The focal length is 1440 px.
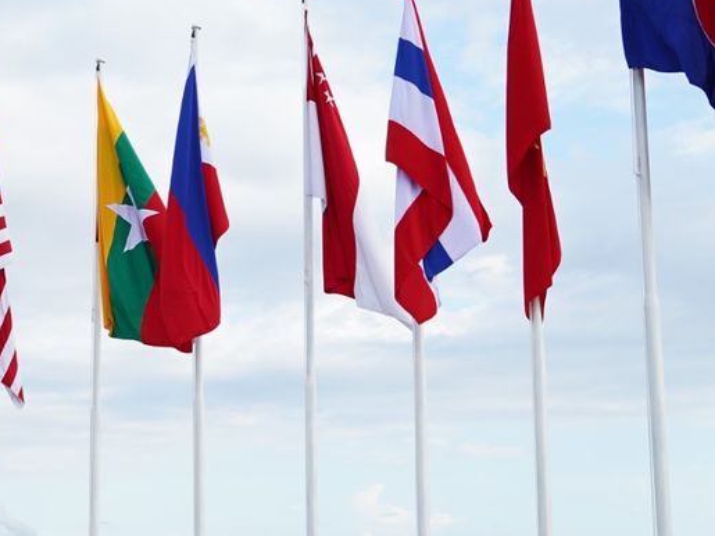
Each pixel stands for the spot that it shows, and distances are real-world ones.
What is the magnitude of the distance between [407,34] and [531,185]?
2.77 metres

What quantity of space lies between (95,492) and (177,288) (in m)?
3.10

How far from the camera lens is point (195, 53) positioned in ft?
59.8

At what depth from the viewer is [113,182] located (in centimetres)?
1854

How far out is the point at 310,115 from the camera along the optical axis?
16942 millimetres

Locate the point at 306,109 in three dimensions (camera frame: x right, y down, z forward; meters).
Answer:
(-0.61, -1.88, 17.00)

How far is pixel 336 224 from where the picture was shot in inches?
646

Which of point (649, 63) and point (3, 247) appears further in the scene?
point (3, 247)

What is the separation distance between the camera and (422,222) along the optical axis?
15216mm

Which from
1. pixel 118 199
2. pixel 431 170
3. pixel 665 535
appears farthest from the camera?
pixel 118 199

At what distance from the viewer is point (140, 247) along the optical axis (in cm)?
1824

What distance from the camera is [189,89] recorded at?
18.0 meters

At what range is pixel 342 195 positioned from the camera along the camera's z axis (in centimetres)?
1639

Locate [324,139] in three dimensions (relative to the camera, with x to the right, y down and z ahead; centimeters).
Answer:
(-39, -148, 1663)

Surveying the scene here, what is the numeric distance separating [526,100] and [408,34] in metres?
2.39

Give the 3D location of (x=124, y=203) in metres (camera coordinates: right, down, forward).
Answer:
(-3.01, -0.84, 18.45)

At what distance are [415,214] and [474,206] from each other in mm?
617

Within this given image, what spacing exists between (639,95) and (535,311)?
7.61 ft

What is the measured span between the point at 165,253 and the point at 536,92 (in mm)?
5611

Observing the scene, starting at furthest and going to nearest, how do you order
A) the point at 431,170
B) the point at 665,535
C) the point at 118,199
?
the point at 118,199, the point at 431,170, the point at 665,535

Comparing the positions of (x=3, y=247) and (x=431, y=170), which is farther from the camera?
(x=3, y=247)

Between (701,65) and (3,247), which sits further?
(3,247)

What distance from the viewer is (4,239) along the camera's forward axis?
19114 millimetres
